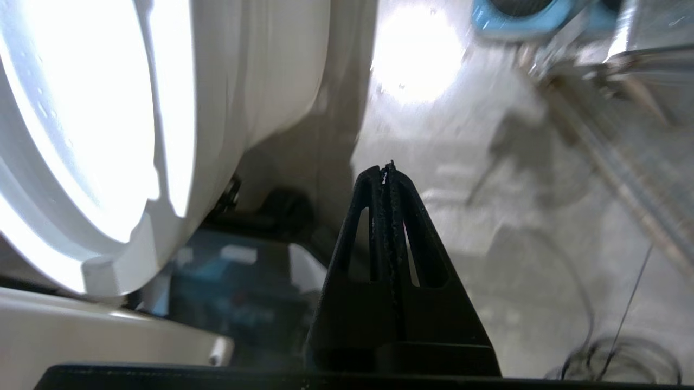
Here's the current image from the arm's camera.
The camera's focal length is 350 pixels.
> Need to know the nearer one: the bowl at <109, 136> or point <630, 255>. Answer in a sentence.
Out of the bowl at <109, 136> and point <630, 255>, closest to the camera is the bowl at <109, 136>.
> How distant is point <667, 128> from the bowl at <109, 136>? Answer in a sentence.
Measured point to point, the bowl at <109, 136> and point <667, 128> are 79.7 cm apart.
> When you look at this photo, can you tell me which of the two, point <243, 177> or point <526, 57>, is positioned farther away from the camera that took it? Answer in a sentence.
Given point <243, 177> and point <526, 57>, the farther one from the lens is point <243, 177>.
